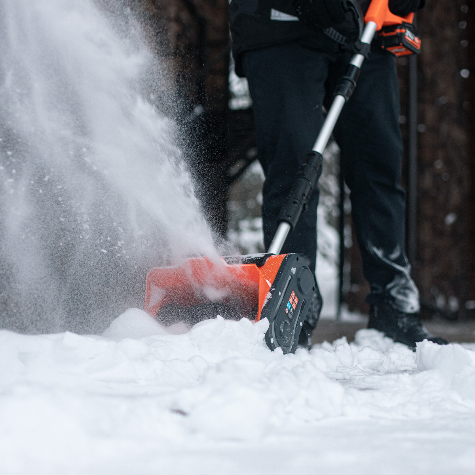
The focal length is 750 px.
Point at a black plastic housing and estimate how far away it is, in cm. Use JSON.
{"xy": [286, 300], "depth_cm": 183.2}
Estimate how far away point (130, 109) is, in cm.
221.9
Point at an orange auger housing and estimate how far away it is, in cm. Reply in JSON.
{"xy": [237, 290], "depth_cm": 189.7}
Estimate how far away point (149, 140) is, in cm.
217.6
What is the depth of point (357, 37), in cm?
235.9
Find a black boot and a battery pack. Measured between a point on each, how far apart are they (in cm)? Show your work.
Black boot: pixel (399, 325), depth: about 234.5 cm
Battery pack: pixel (399, 39), depth: about 243.0 cm
Difference across the image: about 91.4 cm
Depth difference = 243.0 - 234.5 = 8.5 cm
Distance = sqrt(difference across the image^2 + depth difference^2) = sqrt(91.4^2 + 8.5^2) = 91.8 cm
